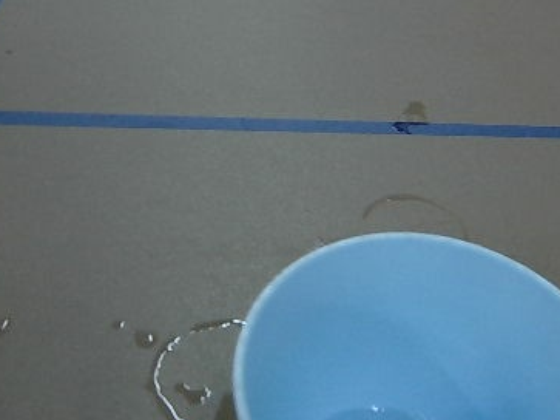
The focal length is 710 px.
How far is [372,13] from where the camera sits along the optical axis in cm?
43.3

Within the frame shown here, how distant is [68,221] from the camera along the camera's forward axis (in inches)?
10.97

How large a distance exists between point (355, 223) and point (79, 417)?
12.8 cm

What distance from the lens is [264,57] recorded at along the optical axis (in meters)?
0.38

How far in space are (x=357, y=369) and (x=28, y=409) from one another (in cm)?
10.2

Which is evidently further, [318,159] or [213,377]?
[318,159]

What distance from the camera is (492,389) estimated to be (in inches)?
6.64

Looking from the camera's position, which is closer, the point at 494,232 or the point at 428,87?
the point at 494,232

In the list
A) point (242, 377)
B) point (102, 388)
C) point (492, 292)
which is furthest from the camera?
point (102, 388)

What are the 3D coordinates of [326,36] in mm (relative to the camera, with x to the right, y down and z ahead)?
(27, -100, 406)

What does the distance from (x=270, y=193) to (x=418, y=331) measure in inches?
5.36

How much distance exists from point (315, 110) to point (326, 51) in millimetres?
59

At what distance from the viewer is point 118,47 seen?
14.87 inches

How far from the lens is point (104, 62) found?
365mm

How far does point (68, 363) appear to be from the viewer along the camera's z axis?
0.759 ft

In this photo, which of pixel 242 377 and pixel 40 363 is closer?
pixel 242 377

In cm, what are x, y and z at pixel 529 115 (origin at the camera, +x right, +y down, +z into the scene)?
(13.1, -5.0, 36.2)

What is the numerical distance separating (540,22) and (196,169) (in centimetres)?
26.8

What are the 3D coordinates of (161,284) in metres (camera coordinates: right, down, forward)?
(-0.042, 0.026, 0.258)

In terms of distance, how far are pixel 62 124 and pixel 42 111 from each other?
1.3 centimetres

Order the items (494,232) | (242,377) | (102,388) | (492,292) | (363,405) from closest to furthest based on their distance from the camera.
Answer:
(242,377) → (492,292) → (363,405) → (102,388) → (494,232)

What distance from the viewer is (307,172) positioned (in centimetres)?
31.2

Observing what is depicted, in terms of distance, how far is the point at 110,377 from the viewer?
0.23m
